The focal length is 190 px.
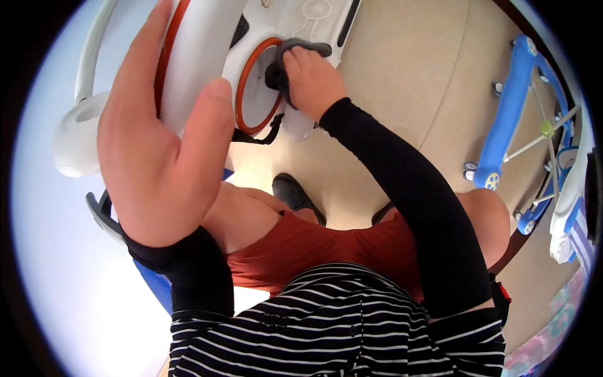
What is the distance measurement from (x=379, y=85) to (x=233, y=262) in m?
0.581

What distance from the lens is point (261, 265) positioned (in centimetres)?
34.5

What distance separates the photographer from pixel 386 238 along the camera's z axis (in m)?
0.383

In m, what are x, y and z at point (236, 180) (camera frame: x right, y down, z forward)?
(-0.272, -0.063, 0.731)

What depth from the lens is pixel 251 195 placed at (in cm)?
37.3

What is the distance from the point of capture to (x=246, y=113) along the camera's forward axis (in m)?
0.391

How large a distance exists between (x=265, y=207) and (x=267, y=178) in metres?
0.344

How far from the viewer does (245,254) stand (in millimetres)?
325

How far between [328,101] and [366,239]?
32.6 cm

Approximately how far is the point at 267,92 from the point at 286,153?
0.908ft

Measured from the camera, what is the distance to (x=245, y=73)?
221mm

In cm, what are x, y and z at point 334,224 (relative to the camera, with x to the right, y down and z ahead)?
(11.0, 10.5, 71.6)

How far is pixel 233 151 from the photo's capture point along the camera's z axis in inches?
27.06

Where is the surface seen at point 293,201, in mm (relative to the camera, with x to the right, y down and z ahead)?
(-41, 18, 642)

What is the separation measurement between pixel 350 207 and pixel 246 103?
47.9 cm

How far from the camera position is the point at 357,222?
0.690 meters

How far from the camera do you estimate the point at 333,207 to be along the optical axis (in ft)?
2.254

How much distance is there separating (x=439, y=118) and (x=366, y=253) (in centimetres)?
45.8
